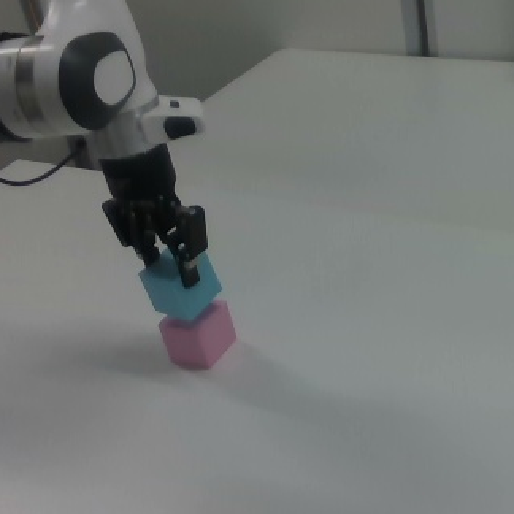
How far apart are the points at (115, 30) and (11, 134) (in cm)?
14.5
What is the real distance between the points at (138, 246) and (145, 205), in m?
0.068
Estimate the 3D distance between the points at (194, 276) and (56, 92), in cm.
30.1
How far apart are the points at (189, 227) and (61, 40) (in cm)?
25.1
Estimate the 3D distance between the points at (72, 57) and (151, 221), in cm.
23.9
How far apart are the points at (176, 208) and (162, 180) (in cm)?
3.6
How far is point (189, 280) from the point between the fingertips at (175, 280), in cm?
3.6
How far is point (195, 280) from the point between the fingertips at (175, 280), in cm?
3.9
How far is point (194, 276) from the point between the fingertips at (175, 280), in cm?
4.1
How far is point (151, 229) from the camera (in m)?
1.110
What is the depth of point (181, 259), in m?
1.108
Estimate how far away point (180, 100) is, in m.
1.069
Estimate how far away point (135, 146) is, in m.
1.028
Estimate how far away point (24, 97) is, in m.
0.904
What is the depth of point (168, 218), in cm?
108.5
